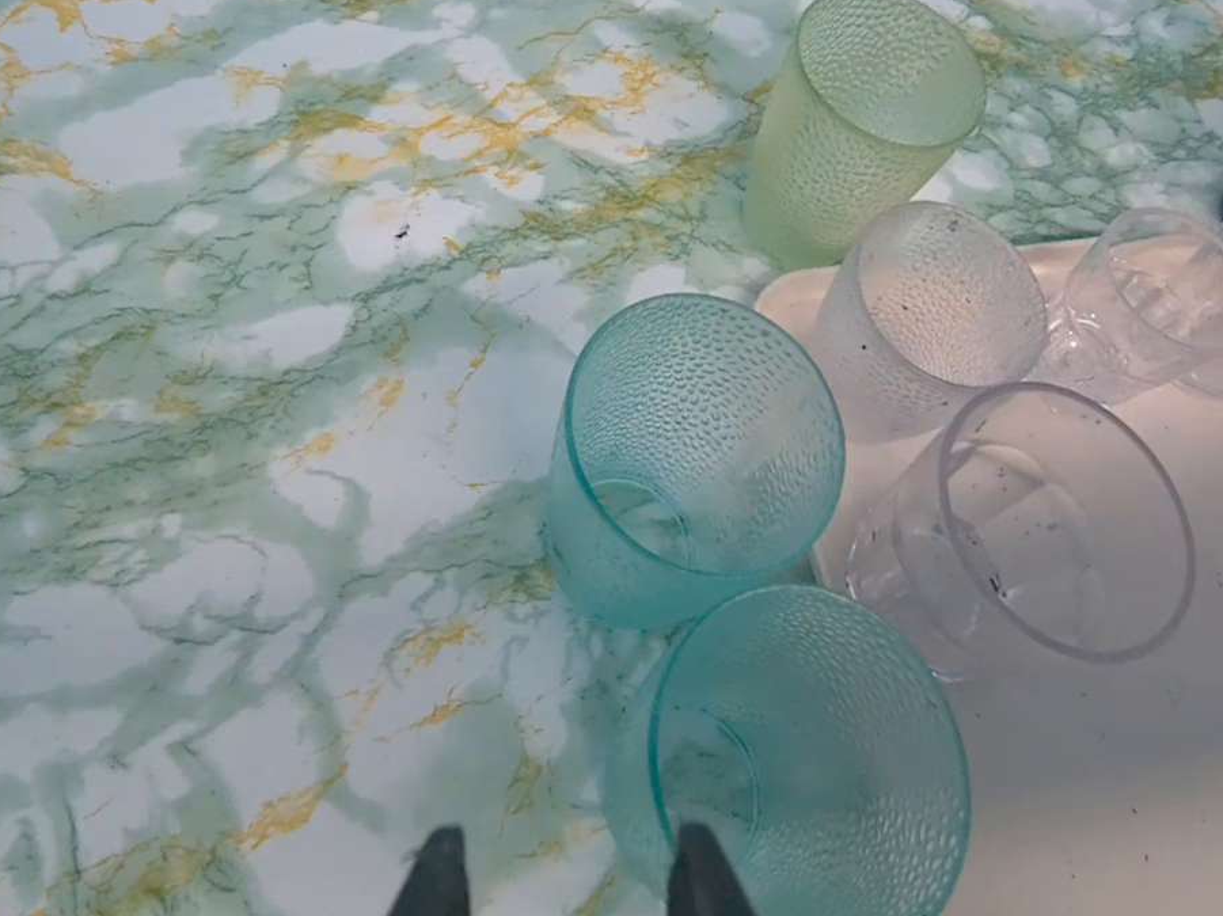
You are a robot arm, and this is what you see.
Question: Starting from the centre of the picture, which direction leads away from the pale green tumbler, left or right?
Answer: left

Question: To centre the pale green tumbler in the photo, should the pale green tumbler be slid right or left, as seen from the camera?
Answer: left

